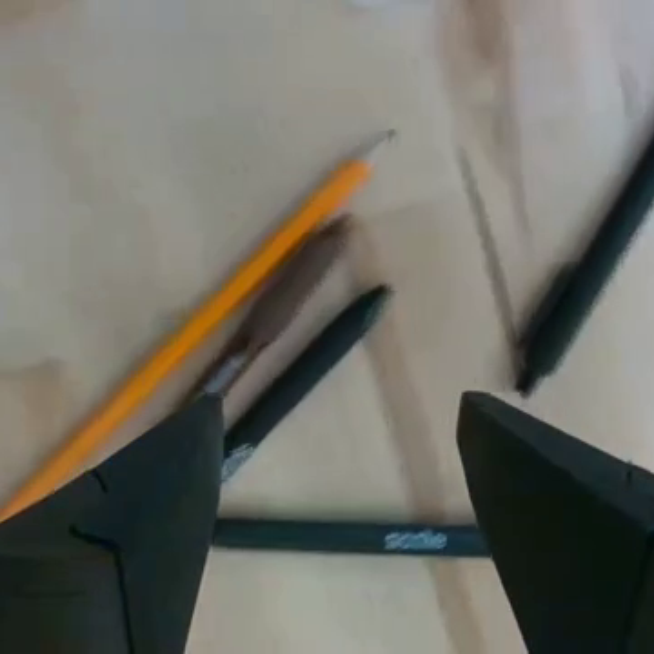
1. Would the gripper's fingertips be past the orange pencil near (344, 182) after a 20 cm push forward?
yep
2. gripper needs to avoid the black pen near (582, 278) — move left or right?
left
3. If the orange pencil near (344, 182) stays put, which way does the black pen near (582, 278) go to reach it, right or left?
left
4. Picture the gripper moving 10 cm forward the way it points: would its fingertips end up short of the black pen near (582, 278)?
nope
